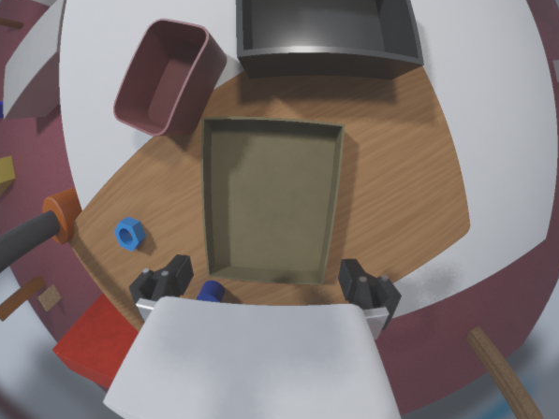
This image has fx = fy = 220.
Q1. Roughly how far is the tray at pixel (269, 196) from the spot at (417, 136) in the actual scene, in centimetres? Round it.
A1. ~19 centimetres.

Q2. The spot at (417, 136) nearer to the lens than the cylinder at pixel (212, 292)? Answer yes or no.
A2. Yes.

Q3. From where this photo was taken, how far away is the spot at (497, 219), in centimetres? Round it.
A3. ~25 centimetres.

Q4. Camera-to-tray at pixel (269, 196) range, in centimetres? Round it.
A4. ~24 centimetres.

Q5. the depth at the nut at pixel (125, 236), in centimetres? Round it.
A5. ~26 centimetres.

Q6. Please identify which of the spot at (264, 22) and the spot at (418, 43) is nearest the camera.
A6. The spot at (418, 43).

